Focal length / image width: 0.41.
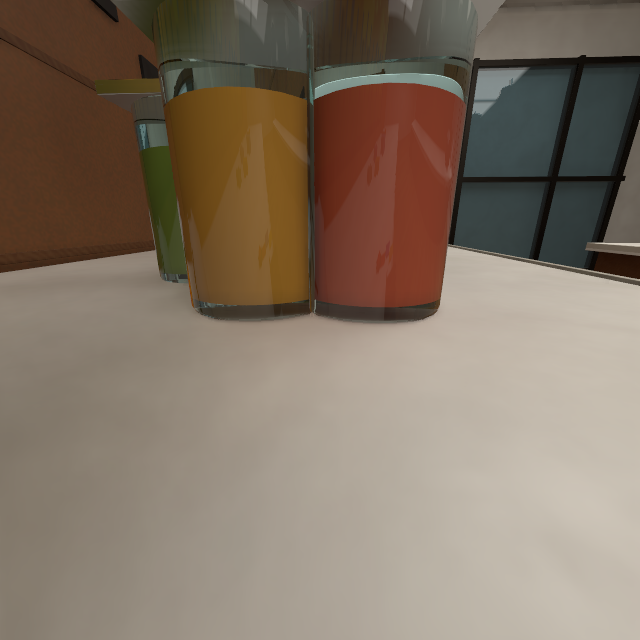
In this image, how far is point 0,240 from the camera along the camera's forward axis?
0.81 m

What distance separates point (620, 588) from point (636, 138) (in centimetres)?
589.2

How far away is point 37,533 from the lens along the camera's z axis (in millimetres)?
125

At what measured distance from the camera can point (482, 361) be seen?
281 mm

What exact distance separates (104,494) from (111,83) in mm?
698

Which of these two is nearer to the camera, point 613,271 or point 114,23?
point 114,23

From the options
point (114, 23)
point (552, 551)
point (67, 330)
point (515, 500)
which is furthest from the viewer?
point (114, 23)

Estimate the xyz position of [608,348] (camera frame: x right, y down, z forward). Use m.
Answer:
(0.310, 0.031, 0.310)

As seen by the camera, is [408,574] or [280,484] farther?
[280,484]

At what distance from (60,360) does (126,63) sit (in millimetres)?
1663

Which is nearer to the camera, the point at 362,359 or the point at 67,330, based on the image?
the point at 362,359

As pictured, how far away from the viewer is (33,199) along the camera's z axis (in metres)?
0.90

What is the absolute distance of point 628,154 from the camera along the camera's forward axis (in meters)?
3.63

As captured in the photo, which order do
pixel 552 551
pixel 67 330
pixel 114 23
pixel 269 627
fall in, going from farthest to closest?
1. pixel 114 23
2. pixel 67 330
3. pixel 552 551
4. pixel 269 627

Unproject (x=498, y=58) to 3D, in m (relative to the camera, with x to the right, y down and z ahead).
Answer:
(2.186, -3.203, 3.540)

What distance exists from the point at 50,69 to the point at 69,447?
1394 mm

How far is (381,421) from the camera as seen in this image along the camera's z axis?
0.642 ft

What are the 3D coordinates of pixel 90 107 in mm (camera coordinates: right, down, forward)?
(-875, -811, 1103)

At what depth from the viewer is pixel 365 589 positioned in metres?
0.11

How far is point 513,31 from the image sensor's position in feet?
11.33

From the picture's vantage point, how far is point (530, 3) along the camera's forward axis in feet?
10.91

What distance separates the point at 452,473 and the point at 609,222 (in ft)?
18.87

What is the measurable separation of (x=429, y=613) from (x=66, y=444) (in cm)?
20.7
